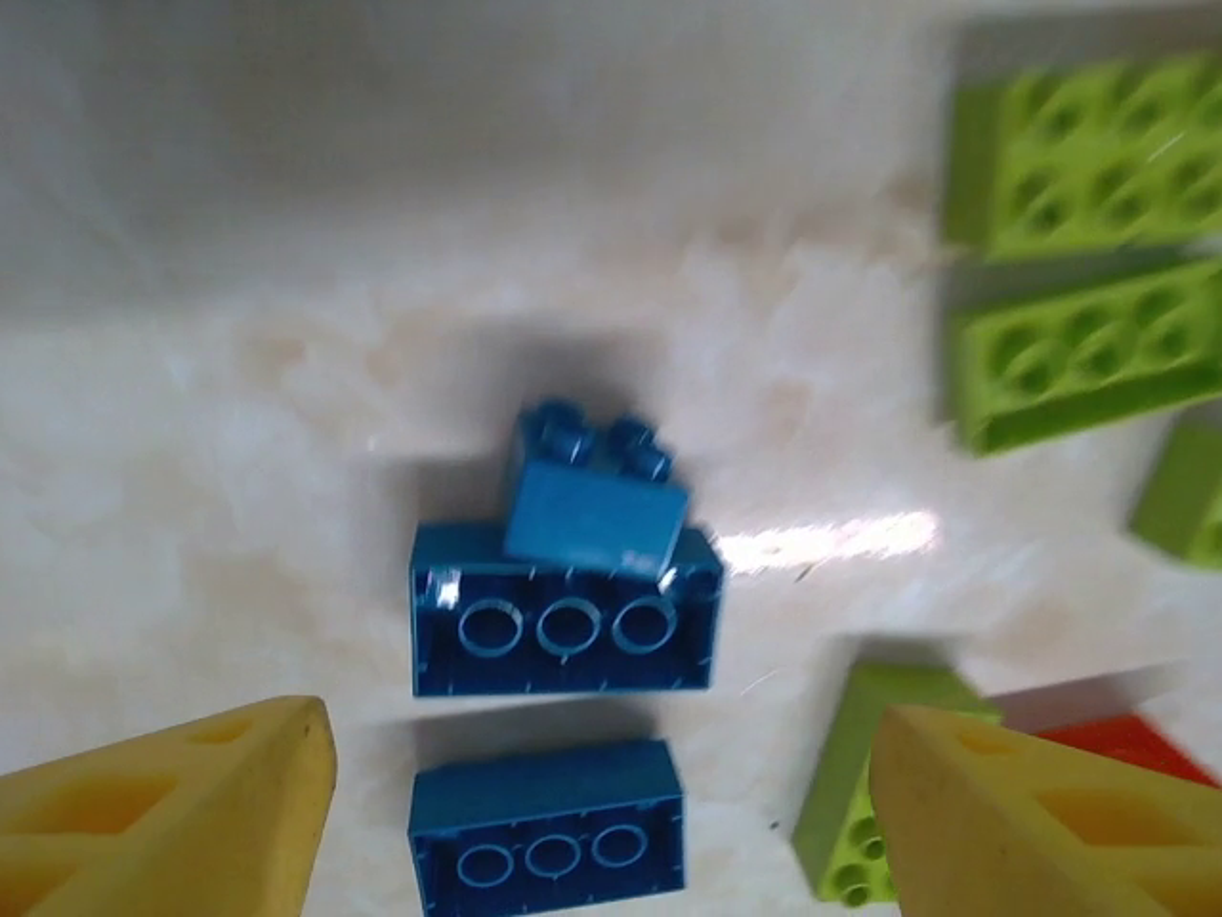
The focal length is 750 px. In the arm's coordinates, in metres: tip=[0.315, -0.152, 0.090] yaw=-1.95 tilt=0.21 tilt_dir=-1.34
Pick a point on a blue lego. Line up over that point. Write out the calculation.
Blue lego: at (562, 830)
Going straight down, the gripper lands at: (560, 565)
Gap right in the picture ≈ 0.001 m
Gap up in the picture ≈ -0.075 m
Picture right, in the arm's axes = (cos(yaw), sin(yaw)) = (cos(-1.95), sin(-1.95)) = (-0.370, -0.929)
Picture up, in the arm's axes = (-sin(yaw), cos(yaw)) = (0.929, -0.370)
Move = gap right × picture right + gap up × picture up = 0.001 × (-0.370, -0.929) + (-0.075) × (0.929, -0.370) = (-0.070, 0.027) m
New position = tip + move = (0.315, -0.152) + (-0.070, 0.027) = (0.245, -0.125) m
Length of the move = √((-0.070)² + 0.027²) = 0.075 m
Already lined up (within 0.02 m)? 0.075 ≥ 0.02, so no
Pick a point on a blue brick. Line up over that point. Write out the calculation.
Blue brick: at (503, 625)
Going straight down, the gripper lands at: (560, 565)
Gap right in the picture ≈ -0.010 m
Gap up in the picture ≈ -0.020 m
Picture right, in the arm's axes = (cos(yaw), sin(yaw)) = (cos(-1.95), sin(-1.95)) = (-0.370, -0.929)
Picture up, in the arm's axes = (-sin(yaw), cos(yaw)) = (0.929, -0.370)
Move = gap right × picture right + gap up × picture up = -0.010 × (-0.370, -0.929) + (-0.020) × (0.929, -0.370) = (-0.015, 0.017) m
New position = tip + move = (0.315, -0.152) + (-0.015, 0.017) = (0.300, -0.135) m
Length of the move = √((-0.015)² + 0.017²) = 0.023 m
Already lined up (within 0.02 m)? 0.023 ≥ 0.02, so no
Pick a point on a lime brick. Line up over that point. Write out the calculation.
Lime brick: at (1093, 157)
Going straight down, the gripper lands at: (560, 565)
Gap right in the picture ≈ 0.099 m
Gap up in the picture ≈ 0.072 m
Picture right, in the arm's axes = (cos(yaw), sin(yaw)) = (cos(-1.95), sin(-1.95)) = (-0.370, -0.929)
Picture up, in the arm's axes = (-sin(yaw), cos(yaw)) = (0.929, -0.370)
Move = gap right × picture right + gap up × picture up = 0.099 × (-0.370, -0.929) + 0.072 × (0.929, -0.370) = (0.030, -0.119) m
New position = tip + move = (0.315, -0.152) + (0.030, -0.119) = (0.345, -0.271) m
Length of the move = √(0.030² + (-0.119)²) = 0.123 m
Already lined up (within 0.02 m)? 0.123 ≥ 0.02, so no
